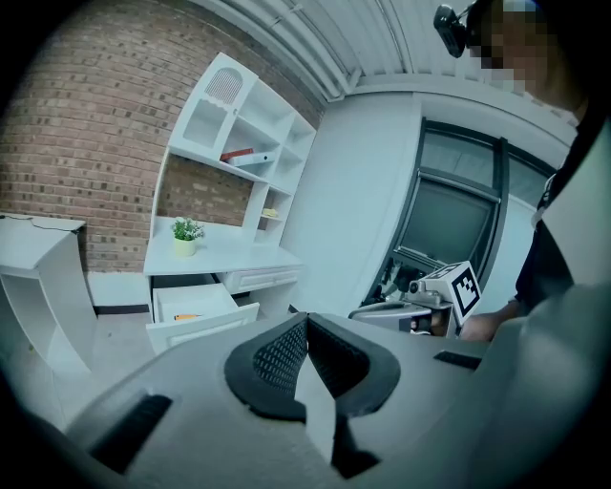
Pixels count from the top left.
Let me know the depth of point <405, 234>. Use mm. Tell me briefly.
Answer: From where the picture was taken, point <405, 234> is about 1238 millimeters away.
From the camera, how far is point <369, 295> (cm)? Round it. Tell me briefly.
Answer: The camera is separated from point <369, 295> by 135 centimeters.
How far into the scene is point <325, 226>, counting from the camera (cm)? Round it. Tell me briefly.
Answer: From where the picture was taken, point <325, 226> is about 137 centimeters away.
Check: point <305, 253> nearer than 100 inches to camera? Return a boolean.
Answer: True
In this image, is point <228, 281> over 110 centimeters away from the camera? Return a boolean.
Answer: False
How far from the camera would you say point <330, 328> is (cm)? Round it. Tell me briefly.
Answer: Measured from the camera, point <330, 328> is 8 centimeters away.
